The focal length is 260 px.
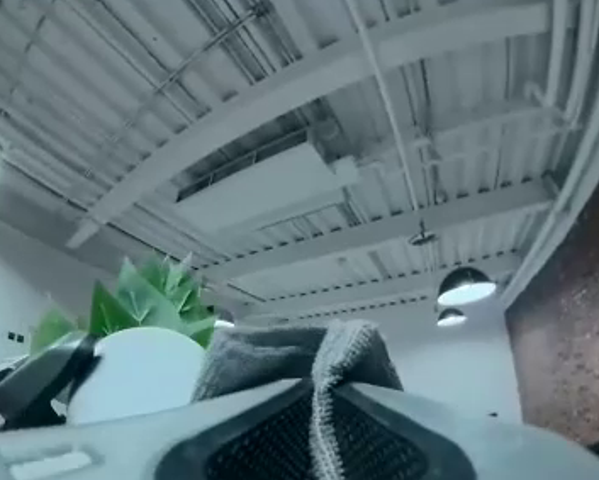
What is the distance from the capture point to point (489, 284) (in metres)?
1.75

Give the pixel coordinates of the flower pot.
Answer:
(139, 372)

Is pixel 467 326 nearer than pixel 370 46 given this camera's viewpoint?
No

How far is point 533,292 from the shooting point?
9.651ft

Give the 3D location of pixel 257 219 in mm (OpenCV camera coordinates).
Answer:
(-400, -192, 2404)

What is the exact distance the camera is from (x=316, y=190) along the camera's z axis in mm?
2007

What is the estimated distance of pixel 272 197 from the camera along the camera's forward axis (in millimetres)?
2106

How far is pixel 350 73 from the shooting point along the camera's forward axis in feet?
4.07

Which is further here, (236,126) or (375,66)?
(236,126)

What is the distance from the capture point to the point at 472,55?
1265 millimetres

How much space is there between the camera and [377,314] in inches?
225.46

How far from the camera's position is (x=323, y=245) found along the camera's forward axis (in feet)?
10.23

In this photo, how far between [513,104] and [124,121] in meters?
2.99

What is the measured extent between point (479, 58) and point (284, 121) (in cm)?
145.8

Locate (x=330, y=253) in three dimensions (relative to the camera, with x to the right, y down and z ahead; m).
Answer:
(0.364, 0.163, 3.034)

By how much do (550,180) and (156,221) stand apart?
4583mm

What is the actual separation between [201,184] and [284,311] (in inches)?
145.21

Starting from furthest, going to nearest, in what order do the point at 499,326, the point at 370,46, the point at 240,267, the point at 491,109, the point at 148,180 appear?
1. the point at 499,326
2. the point at 240,267
3. the point at 148,180
4. the point at 491,109
5. the point at 370,46
